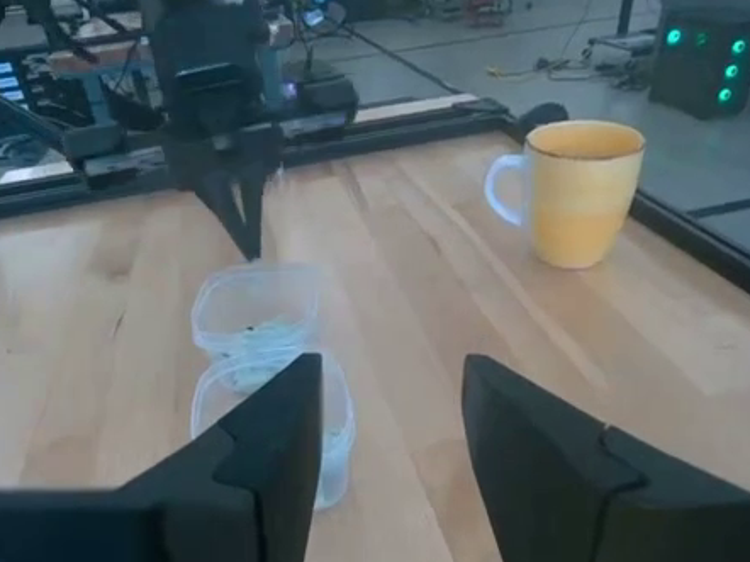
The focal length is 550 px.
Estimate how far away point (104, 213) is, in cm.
68.6
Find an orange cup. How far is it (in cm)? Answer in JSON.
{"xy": [579, 162], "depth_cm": 40.8}
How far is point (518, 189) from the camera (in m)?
0.485
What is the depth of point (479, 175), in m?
0.662
